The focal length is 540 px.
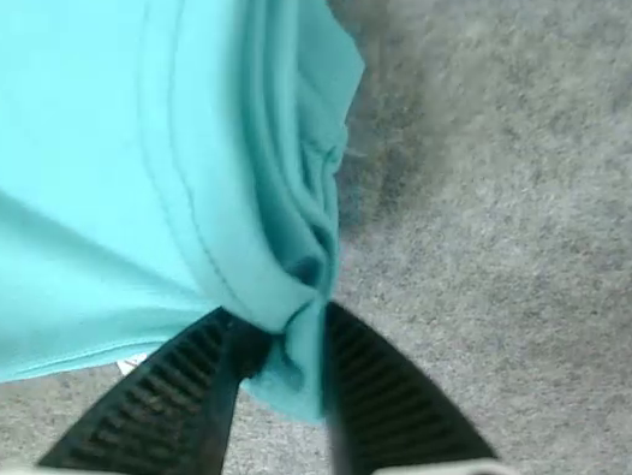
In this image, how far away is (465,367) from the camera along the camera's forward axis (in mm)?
181

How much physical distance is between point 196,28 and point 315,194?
0.044 metres

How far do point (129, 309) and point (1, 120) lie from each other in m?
0.062

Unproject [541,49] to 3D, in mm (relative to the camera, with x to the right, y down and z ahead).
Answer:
(49, -41, 122)

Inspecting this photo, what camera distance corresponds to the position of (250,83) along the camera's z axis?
4.50 inches

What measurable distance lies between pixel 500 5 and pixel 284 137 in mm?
53

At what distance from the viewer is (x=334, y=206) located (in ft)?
0.451

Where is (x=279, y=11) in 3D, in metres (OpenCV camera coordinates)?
(-0.007, -0.046, 0.111)

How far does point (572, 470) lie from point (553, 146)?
0.140 metres

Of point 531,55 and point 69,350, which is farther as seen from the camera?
point 69,350

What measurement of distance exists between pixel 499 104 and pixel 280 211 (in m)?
0.057

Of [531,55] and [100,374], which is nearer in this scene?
[531,55]

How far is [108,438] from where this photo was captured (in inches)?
3.41

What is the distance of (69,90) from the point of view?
0.131 metres

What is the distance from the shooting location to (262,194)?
0.121 meters

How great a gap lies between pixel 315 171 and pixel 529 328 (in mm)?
89

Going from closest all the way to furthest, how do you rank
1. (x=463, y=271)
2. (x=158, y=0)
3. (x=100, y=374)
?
1. (x=158, y=0)
2. (x=463, y=271)
3. (x=100, y=374)

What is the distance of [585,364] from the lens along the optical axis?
6.98 inches

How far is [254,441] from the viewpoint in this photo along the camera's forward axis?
210 millimetres

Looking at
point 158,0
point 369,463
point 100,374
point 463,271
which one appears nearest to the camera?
point 369,463

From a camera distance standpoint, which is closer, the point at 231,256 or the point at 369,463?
the point at 369,463

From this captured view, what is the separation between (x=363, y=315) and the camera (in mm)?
169

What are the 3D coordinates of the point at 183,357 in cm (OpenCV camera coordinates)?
(-2.6, 2.4, 10.6)
